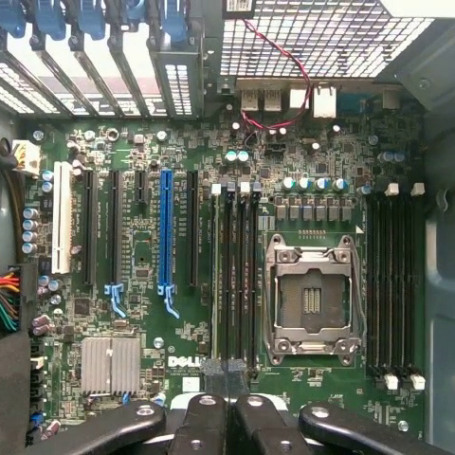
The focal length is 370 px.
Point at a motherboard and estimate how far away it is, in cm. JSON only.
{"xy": [191, 244], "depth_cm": 29.5}
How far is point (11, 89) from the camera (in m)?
0.245
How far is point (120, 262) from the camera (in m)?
0.296
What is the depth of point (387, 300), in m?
0.293
